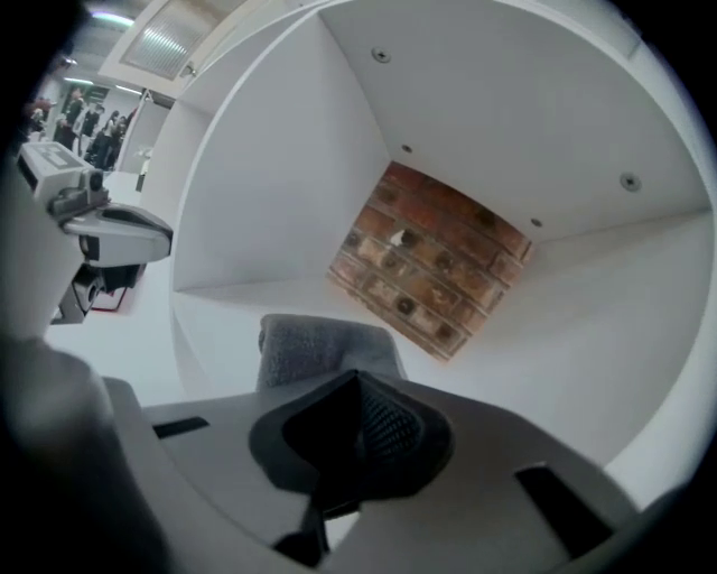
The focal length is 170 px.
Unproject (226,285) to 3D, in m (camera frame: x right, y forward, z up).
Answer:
(-0.128, 0.137, 0.002)

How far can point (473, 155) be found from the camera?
11.9cm

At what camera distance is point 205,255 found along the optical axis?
0.336 ft

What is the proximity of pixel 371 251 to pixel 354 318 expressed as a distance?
6.73 inches

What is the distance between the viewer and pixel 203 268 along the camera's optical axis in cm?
10.6

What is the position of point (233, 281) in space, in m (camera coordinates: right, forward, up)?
(-0.124, 0.142, 0.006)

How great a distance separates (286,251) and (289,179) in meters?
0.080

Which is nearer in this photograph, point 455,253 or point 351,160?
point 351,160

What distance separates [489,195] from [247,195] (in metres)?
0.254

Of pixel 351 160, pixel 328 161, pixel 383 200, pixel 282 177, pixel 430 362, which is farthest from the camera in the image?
pixel 383 200

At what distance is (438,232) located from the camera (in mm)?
299

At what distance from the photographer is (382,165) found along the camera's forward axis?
221 millimetres

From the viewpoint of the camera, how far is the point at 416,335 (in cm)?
34.3

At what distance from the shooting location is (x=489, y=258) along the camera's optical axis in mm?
272

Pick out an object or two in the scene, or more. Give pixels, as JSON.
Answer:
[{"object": "shelf", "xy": [583, 326]}]

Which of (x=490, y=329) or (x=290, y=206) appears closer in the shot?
(x=290, y=206)

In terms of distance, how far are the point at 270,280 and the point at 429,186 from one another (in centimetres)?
32.5

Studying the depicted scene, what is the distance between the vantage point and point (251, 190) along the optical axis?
4.14 inches
